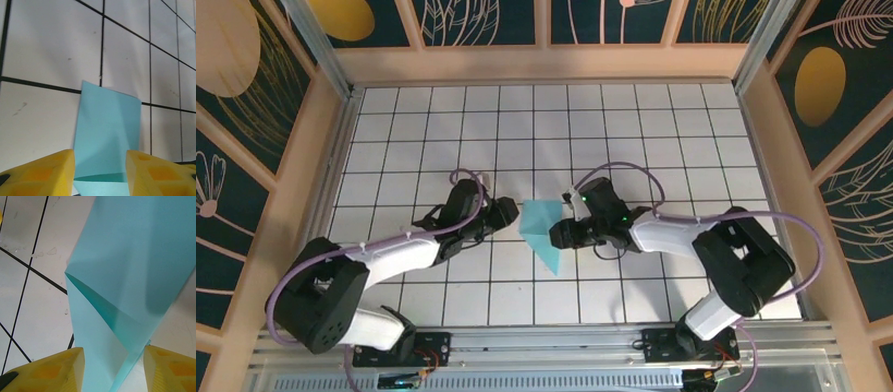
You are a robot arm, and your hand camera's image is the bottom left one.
- the paper at (142, 257) axial distance ahead of gripper: 4 cm
- gripper-frame vertical shift to the paper at (142, 257): Up: 5 cm
